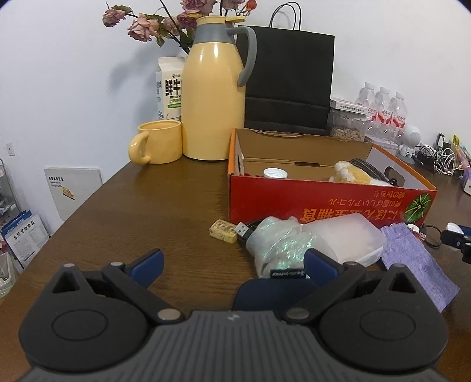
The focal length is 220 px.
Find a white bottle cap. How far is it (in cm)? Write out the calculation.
Location: (277, 171)
Edge pixels: (263, 173), (287, 173)
Size in the image = 287 − 263 = 24 px
True size ≈ 4.3 cm
Distance from the camera = focal length × true size / size in the image = 220 × 4.3 / 24 = 39.4 cm
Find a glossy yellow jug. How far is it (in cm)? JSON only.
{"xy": [215, 76], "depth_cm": 37.1}
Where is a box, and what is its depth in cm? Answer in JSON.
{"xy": [306, 197], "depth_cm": 24.2}
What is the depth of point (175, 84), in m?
0.46
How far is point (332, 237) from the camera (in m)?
0.19
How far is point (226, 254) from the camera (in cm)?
23.1
